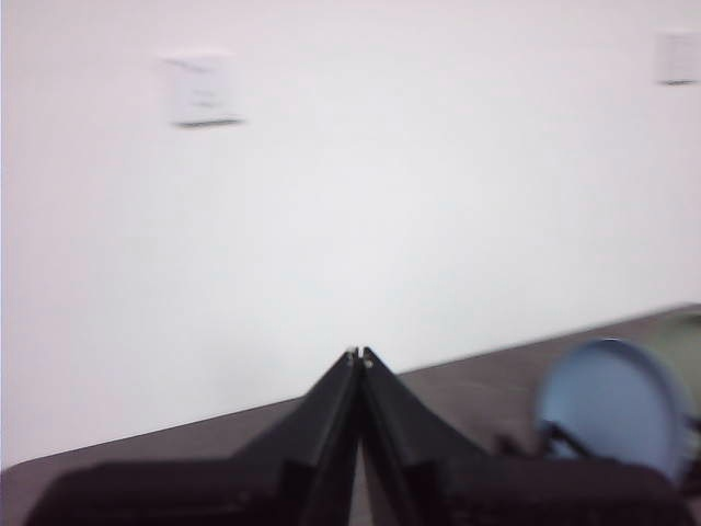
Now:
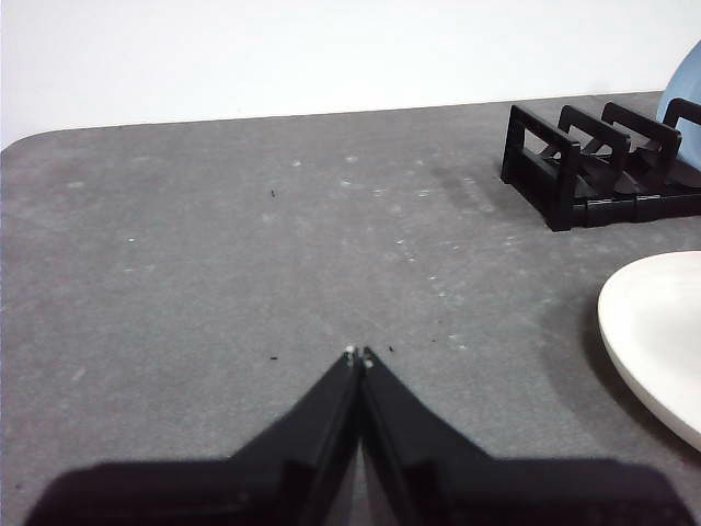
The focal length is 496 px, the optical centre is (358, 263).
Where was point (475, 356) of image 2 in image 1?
out of view
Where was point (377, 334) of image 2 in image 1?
out of view
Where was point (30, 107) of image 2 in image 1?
out of view
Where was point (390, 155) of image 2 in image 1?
hidden
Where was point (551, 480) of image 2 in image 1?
on the gripper
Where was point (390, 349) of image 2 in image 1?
out of view
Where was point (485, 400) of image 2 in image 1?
out of view
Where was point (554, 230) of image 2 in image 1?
out of view
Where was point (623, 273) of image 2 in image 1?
out of view
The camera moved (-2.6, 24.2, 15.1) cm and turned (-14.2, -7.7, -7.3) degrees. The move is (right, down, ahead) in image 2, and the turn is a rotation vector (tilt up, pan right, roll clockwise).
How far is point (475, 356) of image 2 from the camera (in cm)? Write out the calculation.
Match in image 1: out of view, so can't triangulate
Estimated depth: about 30.9 cm
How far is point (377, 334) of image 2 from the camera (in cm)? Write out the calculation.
Match in image 1: out of view, so can't triangulate
Estimated depth: about 32.7 cm
